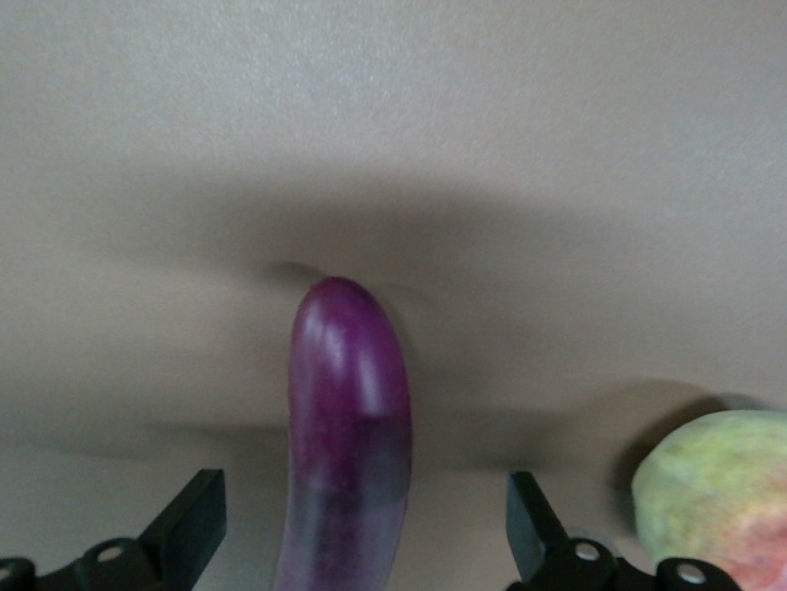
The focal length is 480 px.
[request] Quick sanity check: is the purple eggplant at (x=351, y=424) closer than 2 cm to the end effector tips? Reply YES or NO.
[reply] NO.
